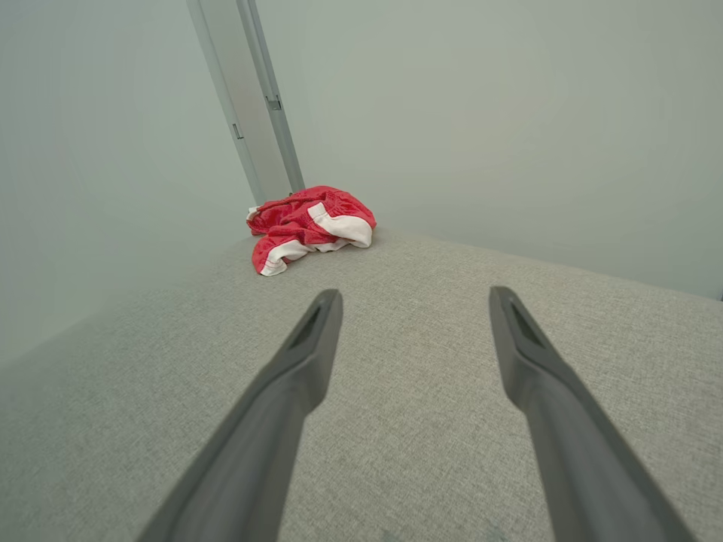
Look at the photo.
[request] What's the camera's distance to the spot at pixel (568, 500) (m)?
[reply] 0.057 meters.
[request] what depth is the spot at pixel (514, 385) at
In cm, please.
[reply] 8.1 centimeters.
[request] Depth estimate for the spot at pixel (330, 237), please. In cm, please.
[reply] 44.8 centimeters.
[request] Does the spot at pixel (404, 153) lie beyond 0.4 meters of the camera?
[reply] Yes.
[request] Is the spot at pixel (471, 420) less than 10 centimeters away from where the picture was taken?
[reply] No.
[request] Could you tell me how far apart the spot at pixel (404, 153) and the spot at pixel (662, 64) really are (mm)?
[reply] 450 millimeters.
